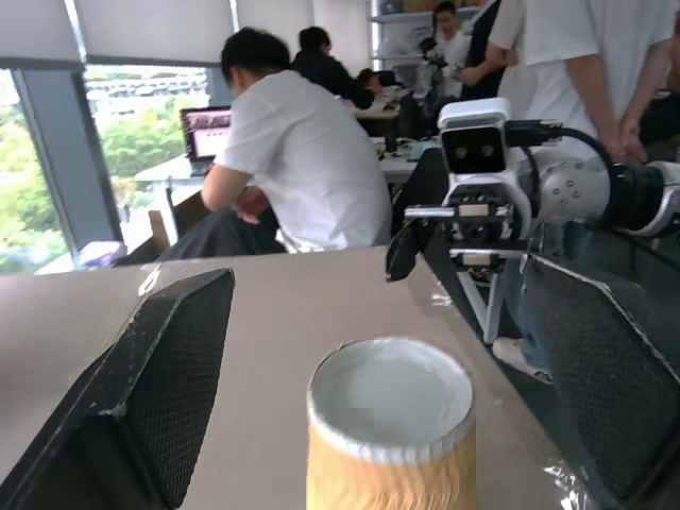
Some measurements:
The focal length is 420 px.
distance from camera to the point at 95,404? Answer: About 5.7 cm.
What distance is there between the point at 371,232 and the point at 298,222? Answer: Close to 17.5 cm.
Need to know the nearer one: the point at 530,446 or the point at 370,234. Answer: the point at 530,446
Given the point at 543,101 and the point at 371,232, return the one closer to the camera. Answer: The nearer one is the point at 371,232.
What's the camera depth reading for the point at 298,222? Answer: Roughly 99.7 cm from the viewpoint.
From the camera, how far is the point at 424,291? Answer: Estimated at 50.3 cm.
